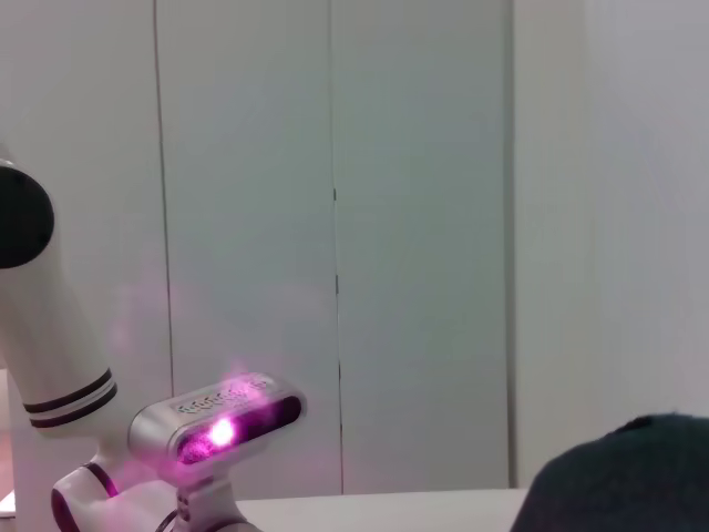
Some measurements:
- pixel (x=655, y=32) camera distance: 3 feet.
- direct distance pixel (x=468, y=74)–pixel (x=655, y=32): 2 feet.
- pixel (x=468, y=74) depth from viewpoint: 5 feet.
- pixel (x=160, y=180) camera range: 5 feet.
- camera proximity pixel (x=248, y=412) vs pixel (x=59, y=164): Pixel (x=248, y=412).
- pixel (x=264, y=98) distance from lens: 5 feet.
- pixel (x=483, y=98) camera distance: 5 feet.
